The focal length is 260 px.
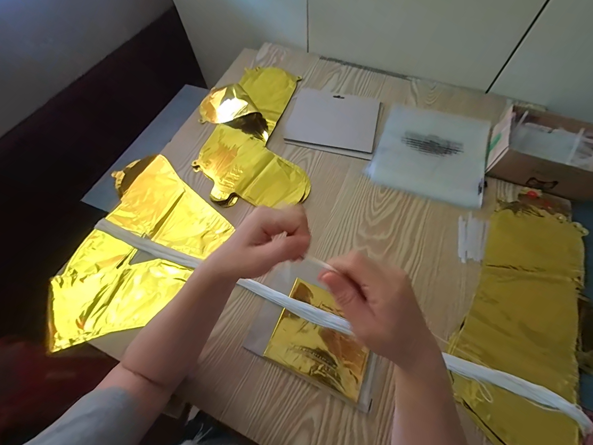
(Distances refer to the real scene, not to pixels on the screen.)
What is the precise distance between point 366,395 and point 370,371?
2.9 cm

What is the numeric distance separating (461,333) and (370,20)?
68.6 centimetres

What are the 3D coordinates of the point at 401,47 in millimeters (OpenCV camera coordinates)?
(260, -433, 636)

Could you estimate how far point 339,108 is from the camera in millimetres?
612

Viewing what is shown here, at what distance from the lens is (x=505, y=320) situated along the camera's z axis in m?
0.382

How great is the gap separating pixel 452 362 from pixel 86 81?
44.21 inches

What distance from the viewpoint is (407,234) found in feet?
1.505

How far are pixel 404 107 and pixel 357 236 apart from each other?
0.355 meters

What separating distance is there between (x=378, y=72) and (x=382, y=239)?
0.477 metres

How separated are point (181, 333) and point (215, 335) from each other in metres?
0.124

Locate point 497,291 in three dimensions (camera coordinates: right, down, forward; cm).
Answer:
(31.5, 10.9, 40.4)

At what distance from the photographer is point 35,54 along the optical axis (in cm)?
71.1

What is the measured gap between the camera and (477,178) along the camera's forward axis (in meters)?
0.498

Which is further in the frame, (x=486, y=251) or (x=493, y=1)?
(x=493, y=1)

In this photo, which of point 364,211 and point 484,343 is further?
point 364,211

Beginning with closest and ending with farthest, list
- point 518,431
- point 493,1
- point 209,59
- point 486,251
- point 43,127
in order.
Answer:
point 518,431 → point 486,251 → point 493,1 → point 43,127 → point 209,59

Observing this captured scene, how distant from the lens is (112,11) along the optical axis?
2.747ft

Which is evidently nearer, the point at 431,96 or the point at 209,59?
the point at 431,96

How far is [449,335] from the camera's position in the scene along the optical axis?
15.00 inches

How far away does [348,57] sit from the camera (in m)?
0.685

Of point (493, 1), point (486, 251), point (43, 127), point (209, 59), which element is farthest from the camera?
point (209, 59)

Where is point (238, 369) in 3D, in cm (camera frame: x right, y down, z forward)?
(-8.4, 21.4, 37.6)

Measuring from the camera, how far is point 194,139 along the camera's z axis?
587 mm
